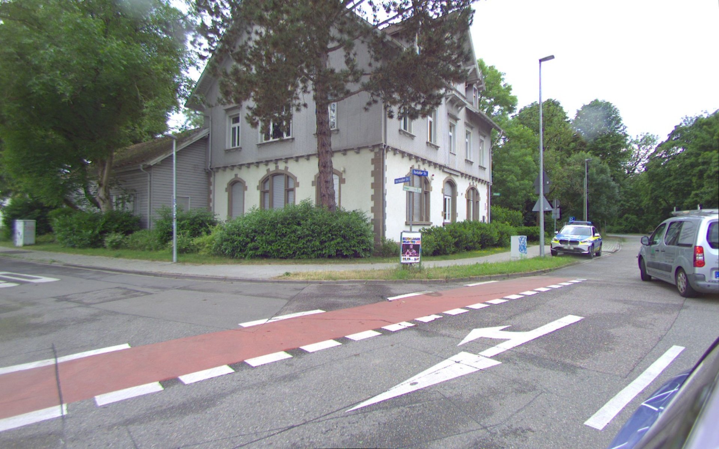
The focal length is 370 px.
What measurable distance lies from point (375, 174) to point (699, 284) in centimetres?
1128

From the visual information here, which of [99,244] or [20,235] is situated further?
[20,235]

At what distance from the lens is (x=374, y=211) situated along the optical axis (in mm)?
16422

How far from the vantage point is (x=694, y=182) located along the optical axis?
50.7m

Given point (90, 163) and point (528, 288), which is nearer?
point (528, 288)

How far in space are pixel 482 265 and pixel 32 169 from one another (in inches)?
911

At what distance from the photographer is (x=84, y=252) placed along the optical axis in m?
17.3

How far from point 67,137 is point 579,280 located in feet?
82.6

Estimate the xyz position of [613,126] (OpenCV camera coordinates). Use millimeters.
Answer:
(37581, -13096, 54002)

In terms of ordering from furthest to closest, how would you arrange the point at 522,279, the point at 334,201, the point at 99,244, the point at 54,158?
the point at 54,158 → the point at 99,244 → the point at 334,201 → the point at 522,279

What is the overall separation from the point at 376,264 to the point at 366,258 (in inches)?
43.4

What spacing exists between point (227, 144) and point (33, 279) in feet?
44.5

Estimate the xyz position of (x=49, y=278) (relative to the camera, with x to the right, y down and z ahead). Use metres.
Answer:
(-8.74, 1.61, 10.63)

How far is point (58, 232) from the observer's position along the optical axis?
20622 millimetres

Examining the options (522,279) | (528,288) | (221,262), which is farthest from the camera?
(221,262)

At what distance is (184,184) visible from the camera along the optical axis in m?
22.7

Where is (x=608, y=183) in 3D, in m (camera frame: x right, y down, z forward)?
(31.75, -4.44, 46.53)

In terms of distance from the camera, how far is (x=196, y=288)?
8958mm

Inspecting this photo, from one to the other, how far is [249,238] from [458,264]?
7.45m

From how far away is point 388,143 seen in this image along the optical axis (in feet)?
54.1

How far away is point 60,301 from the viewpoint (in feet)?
25.1

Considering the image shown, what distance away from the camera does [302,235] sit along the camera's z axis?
44.0 ft

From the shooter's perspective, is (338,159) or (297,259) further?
(338,159)
